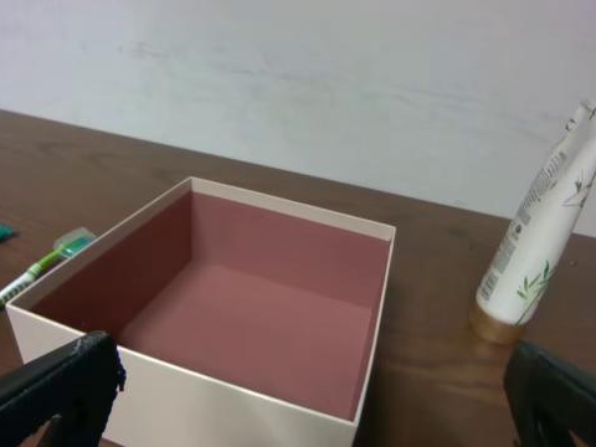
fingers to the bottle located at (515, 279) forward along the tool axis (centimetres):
21
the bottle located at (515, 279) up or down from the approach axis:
down
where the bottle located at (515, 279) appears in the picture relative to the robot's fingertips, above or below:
above
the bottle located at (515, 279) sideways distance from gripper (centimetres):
right 17
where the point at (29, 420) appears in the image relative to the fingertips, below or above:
below
